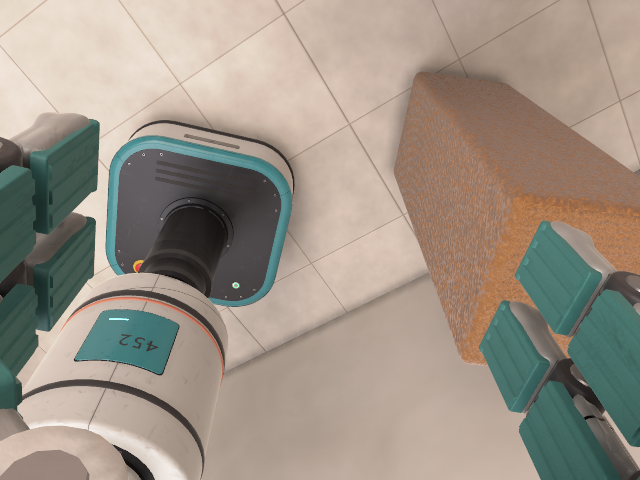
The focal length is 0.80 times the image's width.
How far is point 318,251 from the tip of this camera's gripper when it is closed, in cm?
148.4

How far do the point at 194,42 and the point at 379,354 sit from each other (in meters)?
0.988

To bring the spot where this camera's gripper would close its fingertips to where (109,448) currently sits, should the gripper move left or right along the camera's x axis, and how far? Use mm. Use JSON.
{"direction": "left", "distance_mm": 19}

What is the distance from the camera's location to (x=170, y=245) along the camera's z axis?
113.9 cm

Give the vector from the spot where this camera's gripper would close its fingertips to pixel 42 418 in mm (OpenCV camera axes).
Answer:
(-341, 219, 490)

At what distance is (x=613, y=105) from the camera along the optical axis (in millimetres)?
1416

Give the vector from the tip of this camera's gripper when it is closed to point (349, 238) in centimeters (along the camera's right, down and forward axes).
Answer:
(9.4, -0.7, 146.2)

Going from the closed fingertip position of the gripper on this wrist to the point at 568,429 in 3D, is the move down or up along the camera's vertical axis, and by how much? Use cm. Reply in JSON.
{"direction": "down", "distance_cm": 4.1}

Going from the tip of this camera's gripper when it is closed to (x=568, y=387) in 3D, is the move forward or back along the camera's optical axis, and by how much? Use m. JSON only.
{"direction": "back", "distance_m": 0.021}

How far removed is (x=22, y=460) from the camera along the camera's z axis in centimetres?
4.8

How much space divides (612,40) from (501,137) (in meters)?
0.707

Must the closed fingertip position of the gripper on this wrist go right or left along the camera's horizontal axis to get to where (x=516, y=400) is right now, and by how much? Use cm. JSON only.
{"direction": "right", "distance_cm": 5.6}

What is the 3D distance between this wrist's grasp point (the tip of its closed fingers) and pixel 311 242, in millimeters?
1468

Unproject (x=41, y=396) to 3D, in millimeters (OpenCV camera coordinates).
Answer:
(-365, 205, 678)

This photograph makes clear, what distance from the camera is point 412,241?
1619mm

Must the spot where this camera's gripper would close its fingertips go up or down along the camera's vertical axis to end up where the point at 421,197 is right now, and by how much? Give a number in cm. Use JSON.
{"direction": "up", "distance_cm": 9.6}

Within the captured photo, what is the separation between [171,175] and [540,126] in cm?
84.7

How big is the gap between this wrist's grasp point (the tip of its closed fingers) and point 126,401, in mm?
624

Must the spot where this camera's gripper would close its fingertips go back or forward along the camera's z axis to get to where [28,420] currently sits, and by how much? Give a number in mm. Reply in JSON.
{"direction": "forward", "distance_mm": 494}

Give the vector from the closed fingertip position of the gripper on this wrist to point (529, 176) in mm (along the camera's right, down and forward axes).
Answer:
(300, -92, 586)
